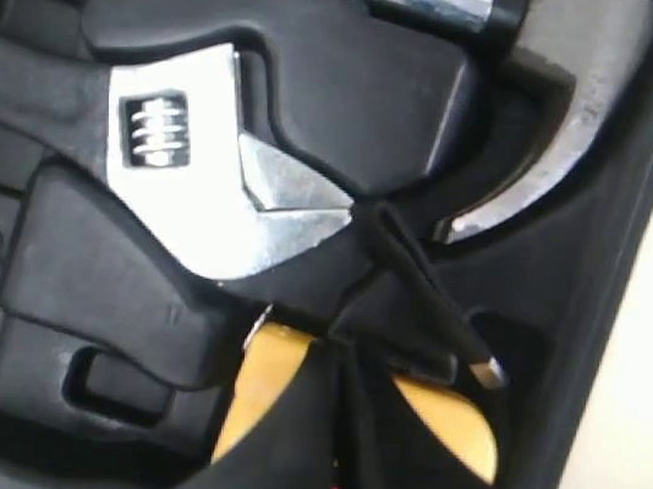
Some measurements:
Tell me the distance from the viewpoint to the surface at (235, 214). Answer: 13.2 centimetres.
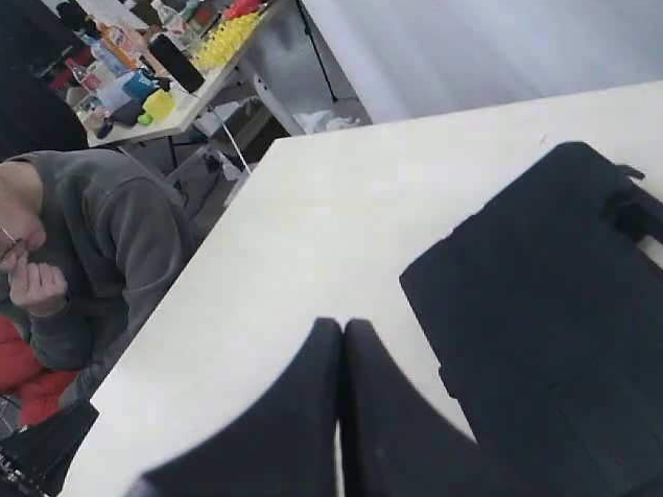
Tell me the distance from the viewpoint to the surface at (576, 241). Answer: 41.1 centimetres.
